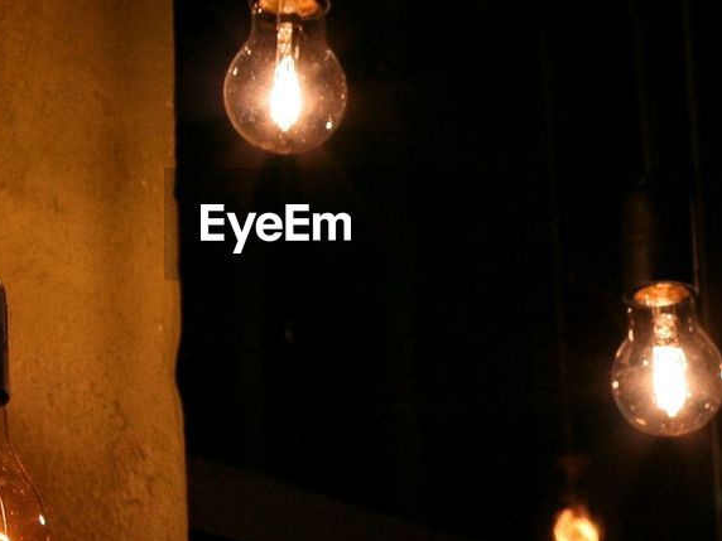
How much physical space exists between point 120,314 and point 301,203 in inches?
68.1

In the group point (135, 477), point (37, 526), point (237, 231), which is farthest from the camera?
point (237, 231)

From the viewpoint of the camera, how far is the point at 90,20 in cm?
236

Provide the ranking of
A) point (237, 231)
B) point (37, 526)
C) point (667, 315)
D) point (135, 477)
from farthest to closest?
point (237, 231)
point (667, 315)
point (135, 477)
point (37, 526)

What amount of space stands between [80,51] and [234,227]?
1382 mm

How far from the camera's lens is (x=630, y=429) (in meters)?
4.48

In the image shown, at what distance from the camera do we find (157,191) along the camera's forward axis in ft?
7.77

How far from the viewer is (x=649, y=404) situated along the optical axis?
2.93 metres

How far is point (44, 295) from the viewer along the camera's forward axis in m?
2.20

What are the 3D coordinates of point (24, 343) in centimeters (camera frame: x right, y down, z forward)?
(-42, 9, 217)

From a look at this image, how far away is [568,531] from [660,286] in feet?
4.81

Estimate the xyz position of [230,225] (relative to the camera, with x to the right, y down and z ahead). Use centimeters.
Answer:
(-28, -10, 372)

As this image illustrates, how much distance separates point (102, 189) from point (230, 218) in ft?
4.69

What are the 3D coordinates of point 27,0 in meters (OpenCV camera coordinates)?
(-0.44, -0.36, 2.29)

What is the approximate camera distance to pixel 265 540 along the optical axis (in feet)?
10.4

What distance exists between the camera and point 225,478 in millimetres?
3124

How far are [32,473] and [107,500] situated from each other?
117 millimetres

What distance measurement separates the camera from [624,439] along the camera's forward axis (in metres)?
4.47

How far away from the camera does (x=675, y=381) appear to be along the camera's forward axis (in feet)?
9.53

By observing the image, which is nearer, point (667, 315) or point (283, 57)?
point (283, 57)

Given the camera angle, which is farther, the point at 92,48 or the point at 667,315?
the point at 667,315

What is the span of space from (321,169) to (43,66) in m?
1.73

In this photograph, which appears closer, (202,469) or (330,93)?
(330,93)
